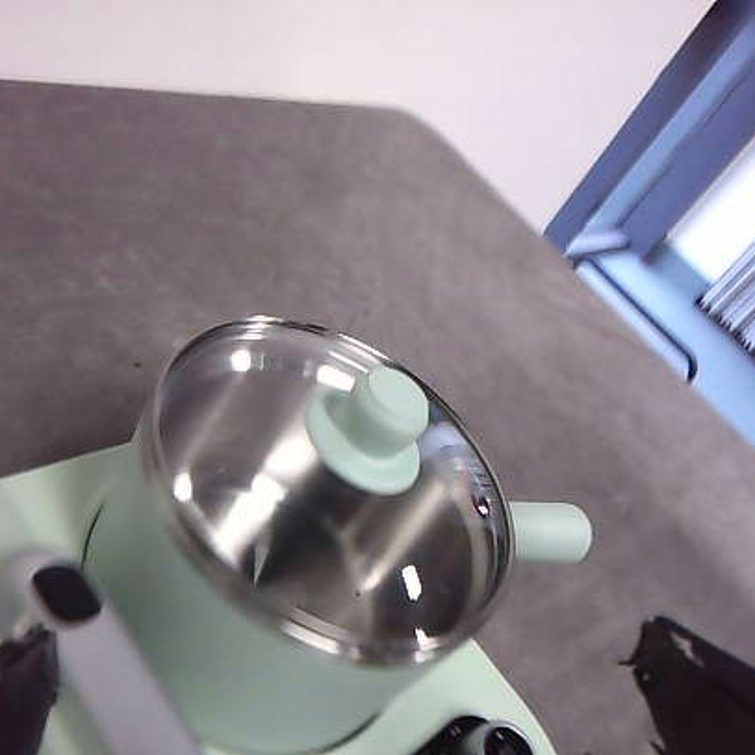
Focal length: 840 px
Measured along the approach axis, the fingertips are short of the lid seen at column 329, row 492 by 175 mm.
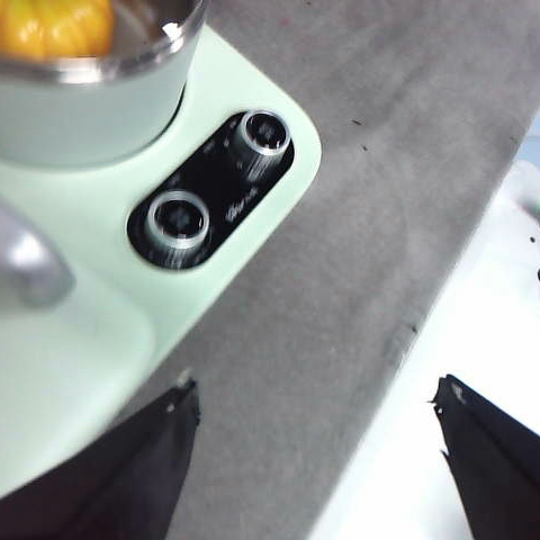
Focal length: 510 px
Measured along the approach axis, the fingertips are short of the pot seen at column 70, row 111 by 137 mm.
